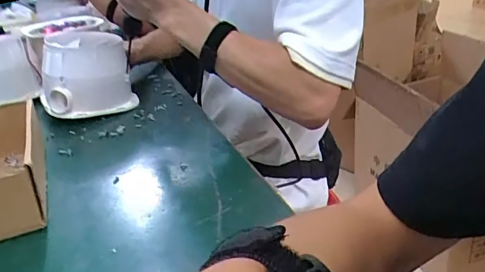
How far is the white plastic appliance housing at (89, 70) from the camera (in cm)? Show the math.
Opposite edges: (39, 98), (138, 98)
Physical span: about 15.1 cm
Span in the image = 138 - 39 = 99 px
Focal length: about 440 px
Distance = focal length * physical span / span in the image = 440 * 15.1 / 99 = 67.1 cm
